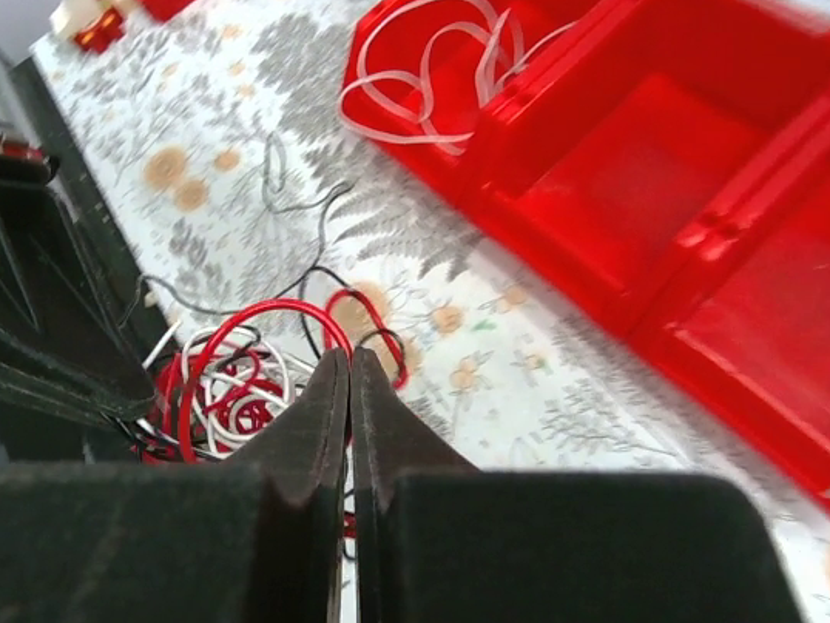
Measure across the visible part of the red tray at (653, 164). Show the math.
Physical size ≈ 17.9 cm
Opposite edges: (579, 303), (812, 15)
Size in pixels = √((812 − 579)² + (303 − 15)²) = 370 px
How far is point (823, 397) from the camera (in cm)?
30.0
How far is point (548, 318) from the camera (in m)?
0.355
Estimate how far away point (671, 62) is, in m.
0.372
